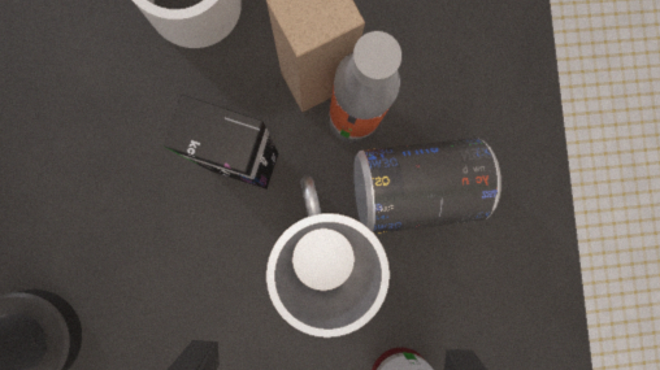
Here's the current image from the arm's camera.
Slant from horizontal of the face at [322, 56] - 90°
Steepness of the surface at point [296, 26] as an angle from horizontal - 0°
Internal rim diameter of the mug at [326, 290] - 7 centimeters
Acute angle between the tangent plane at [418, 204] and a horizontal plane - 27°
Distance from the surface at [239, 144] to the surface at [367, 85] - 9 centimeters
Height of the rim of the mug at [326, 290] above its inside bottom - 10 centimeters
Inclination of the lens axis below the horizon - 83°
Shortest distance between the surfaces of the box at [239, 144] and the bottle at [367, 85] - 6 centimeters
